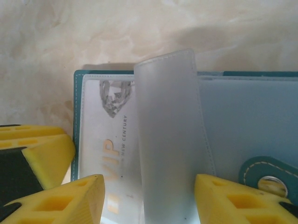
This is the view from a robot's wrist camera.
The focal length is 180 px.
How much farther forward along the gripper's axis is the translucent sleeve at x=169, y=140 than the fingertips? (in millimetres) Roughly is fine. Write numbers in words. nine millimetres
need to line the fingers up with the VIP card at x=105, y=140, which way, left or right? left
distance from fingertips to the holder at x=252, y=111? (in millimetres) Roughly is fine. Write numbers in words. fifty-nine millimetres
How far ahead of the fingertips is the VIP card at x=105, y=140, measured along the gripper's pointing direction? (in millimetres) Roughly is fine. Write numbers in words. twenty-seven millimetres
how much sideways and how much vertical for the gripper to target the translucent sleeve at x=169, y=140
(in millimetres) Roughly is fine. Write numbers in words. ten millimetres right, then twenty millimetres up
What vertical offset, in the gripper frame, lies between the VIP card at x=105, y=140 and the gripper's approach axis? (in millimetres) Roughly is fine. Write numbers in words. eight millimetres up
